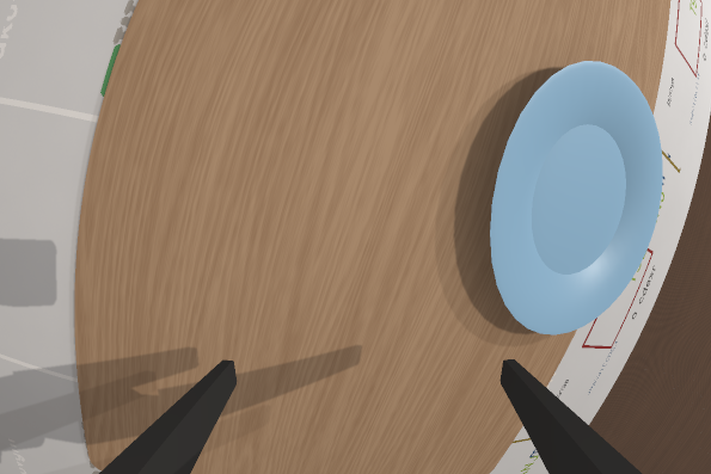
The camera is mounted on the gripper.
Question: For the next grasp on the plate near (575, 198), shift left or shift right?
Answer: Right

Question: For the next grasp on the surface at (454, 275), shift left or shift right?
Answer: Right

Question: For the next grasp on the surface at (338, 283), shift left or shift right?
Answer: Left

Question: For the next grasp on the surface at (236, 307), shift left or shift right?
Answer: Left

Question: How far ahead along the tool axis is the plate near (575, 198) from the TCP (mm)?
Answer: 69 mm

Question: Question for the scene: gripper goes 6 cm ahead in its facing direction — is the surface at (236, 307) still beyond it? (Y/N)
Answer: N

